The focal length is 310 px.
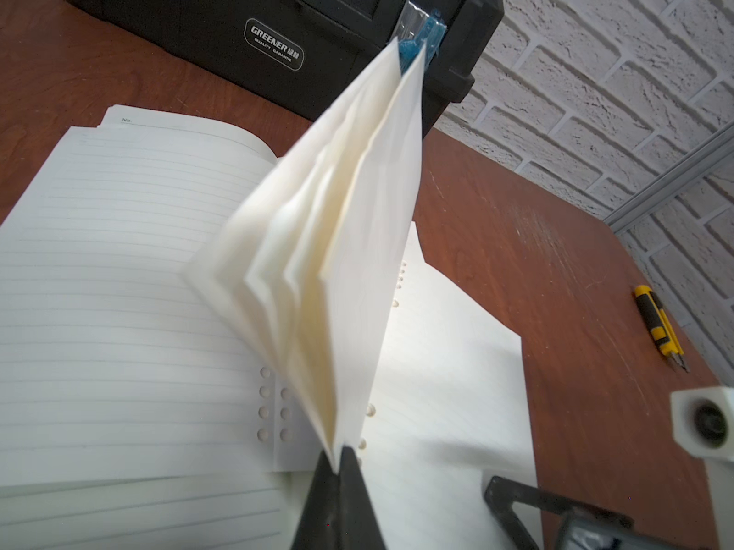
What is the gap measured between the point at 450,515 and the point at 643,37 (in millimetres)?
711

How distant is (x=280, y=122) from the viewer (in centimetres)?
33.7

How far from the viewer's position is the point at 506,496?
7.43 inches

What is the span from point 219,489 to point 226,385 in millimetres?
45

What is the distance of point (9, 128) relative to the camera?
0.18 m

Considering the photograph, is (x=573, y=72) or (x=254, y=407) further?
(x=573, y=72)

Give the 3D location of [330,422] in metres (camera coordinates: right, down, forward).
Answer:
(-0.010, 0.039, 0.084)

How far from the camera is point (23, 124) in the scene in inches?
7.40

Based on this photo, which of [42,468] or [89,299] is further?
[89,299]

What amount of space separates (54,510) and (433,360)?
221 mm

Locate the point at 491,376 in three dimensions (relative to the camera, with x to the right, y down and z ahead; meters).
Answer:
(0.103, 0.081, 0.269)

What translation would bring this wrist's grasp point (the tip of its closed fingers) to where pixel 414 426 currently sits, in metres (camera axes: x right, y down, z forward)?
(0.038, 0.040, 0.109)

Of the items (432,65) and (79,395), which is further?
(432,65)

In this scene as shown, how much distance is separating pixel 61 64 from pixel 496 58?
0.59m

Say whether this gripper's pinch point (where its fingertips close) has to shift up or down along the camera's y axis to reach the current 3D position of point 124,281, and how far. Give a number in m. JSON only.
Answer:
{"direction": "up", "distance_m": 0.049}

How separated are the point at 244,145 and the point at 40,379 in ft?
0.71

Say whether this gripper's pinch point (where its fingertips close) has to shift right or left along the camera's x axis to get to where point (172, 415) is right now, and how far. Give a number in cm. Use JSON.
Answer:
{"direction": "left", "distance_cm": 8.5}

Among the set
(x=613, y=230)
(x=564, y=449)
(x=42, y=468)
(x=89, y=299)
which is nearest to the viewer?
(x=42, y=468)

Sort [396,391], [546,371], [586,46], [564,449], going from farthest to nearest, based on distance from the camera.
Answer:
1. [586,46]
2. [546,371]
3. [564,449]
4. [396,391]

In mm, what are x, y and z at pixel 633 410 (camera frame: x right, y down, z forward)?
(284, 137, 355)

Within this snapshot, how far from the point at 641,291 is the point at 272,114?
0.62m

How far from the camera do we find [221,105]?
1.001 ft

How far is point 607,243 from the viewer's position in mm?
658

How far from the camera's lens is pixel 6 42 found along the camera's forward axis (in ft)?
0.72

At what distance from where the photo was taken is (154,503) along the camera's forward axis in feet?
0.39

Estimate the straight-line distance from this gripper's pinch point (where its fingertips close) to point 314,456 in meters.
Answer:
0.08

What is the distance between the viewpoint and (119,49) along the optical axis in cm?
27.8
